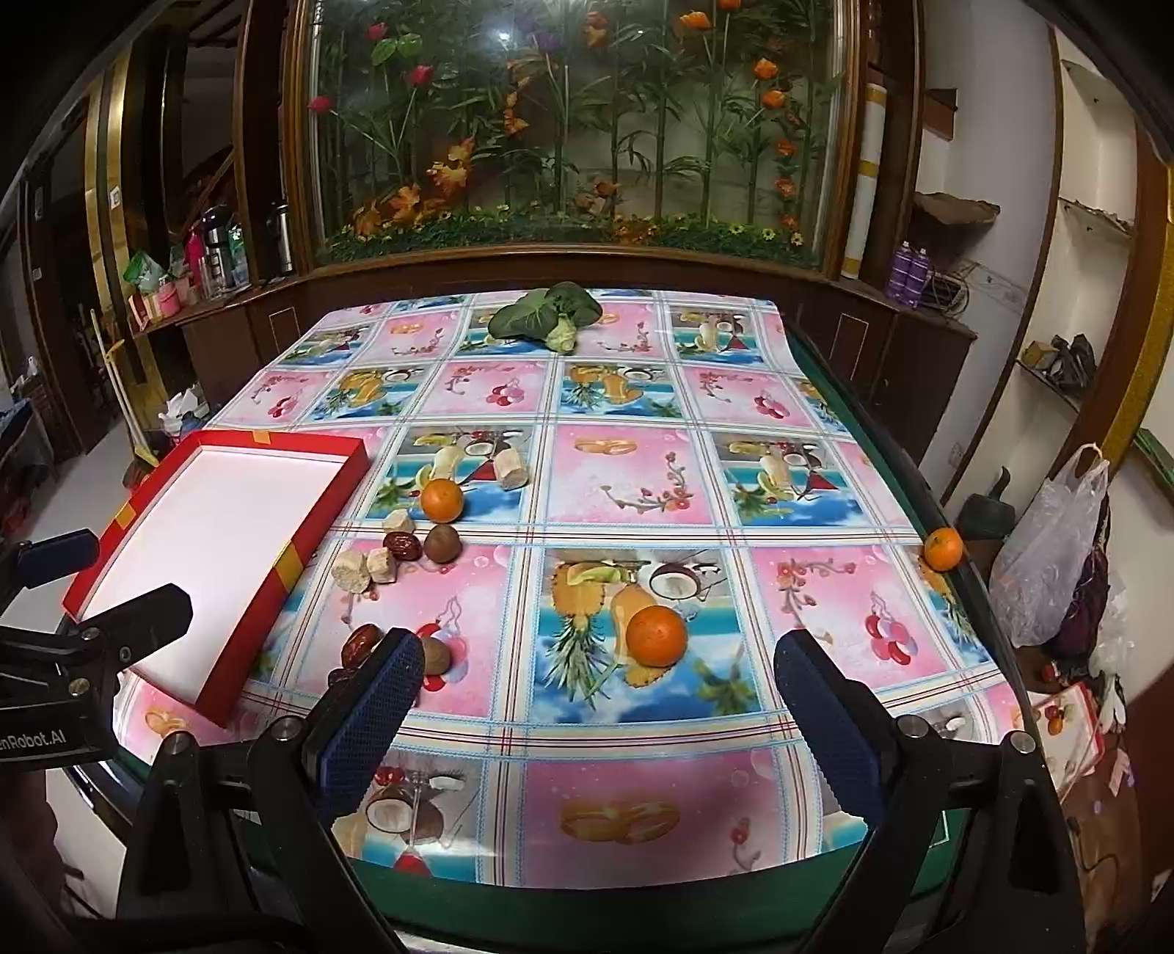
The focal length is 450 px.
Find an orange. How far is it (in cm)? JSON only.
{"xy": [654, 634], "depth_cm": 23.0}
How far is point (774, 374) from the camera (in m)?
0.538
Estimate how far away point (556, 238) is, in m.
1.222
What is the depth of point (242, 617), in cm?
20.5
